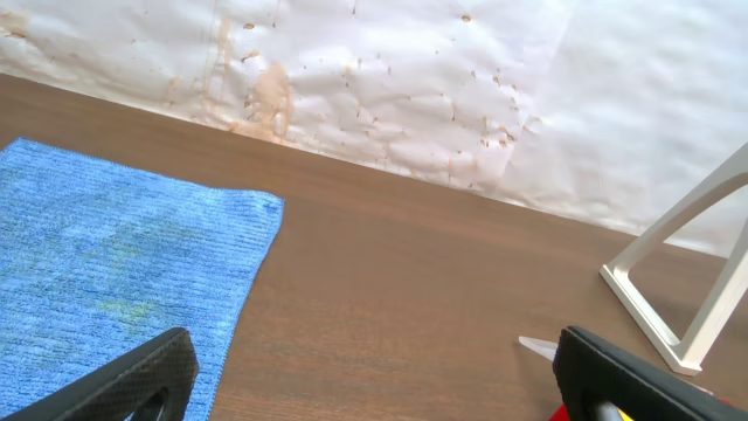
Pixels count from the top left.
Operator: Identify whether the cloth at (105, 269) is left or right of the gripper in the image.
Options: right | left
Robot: left
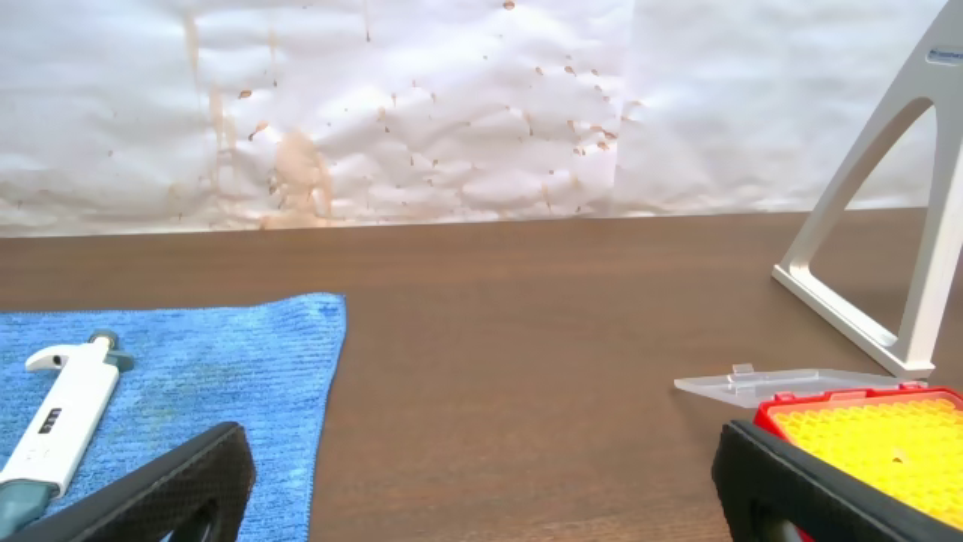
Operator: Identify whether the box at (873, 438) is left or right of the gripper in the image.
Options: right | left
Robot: right
